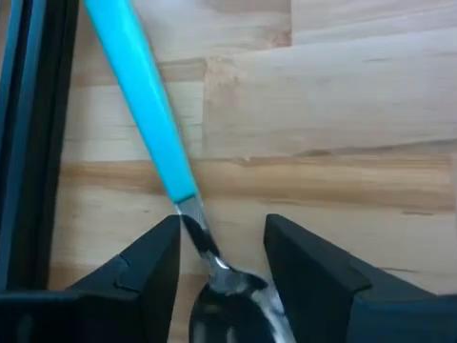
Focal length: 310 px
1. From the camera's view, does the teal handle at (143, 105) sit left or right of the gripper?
left
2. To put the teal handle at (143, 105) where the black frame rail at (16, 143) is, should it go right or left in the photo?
left
